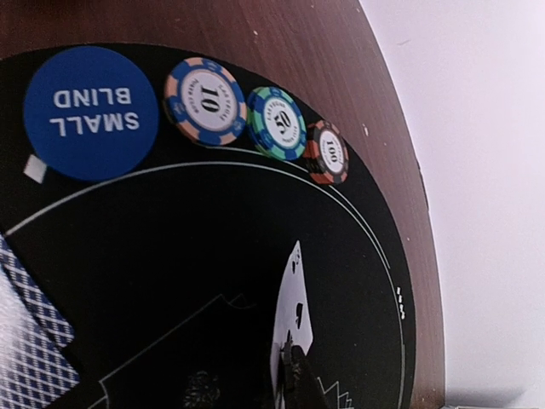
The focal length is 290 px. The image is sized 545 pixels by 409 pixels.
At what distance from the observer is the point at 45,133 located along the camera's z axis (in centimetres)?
6.5

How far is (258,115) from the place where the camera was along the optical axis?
0.132 metres

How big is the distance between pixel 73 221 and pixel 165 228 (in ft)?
0.109

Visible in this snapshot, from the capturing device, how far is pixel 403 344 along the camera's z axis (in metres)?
0.262

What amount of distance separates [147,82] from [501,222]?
49.2 centimetres

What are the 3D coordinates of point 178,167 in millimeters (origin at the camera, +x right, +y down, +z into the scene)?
(-37, -13, 104)

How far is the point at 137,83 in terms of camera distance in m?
0.090

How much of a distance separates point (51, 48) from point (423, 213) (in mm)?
431

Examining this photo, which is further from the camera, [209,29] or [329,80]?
[329,80]

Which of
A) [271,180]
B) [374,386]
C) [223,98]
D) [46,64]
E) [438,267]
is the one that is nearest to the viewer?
[46,64]

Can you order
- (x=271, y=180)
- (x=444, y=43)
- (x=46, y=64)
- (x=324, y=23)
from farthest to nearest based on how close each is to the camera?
(x=444, y=43) → (x=324, y=23) → (x=271, y=180) → (x=46, y=64)

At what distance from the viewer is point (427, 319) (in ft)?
1.161

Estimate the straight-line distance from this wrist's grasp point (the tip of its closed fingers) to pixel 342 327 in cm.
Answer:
9.7

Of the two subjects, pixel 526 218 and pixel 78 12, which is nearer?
pixel 78 12

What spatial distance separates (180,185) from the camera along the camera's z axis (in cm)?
10.4

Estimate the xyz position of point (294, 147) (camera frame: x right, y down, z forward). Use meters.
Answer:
(0.009, -0.028, 0.149)

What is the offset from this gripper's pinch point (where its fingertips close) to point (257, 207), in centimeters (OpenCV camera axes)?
(-1.0, -5.2, 4.1)

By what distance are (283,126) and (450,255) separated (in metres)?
0.431

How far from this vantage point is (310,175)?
0.552 ft

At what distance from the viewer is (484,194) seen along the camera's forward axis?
36.8cm

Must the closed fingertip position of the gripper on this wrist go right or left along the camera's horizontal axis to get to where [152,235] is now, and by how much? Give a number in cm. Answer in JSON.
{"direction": "left", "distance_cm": 4.4}

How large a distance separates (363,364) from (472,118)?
14.34 inches

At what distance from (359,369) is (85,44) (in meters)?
0.249

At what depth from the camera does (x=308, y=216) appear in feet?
0.531

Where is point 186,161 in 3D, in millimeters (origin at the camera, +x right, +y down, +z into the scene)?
(-35, -16, 108)

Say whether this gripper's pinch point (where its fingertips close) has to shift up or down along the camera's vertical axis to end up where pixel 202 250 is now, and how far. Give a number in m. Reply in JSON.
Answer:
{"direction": "up", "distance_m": 0.036}
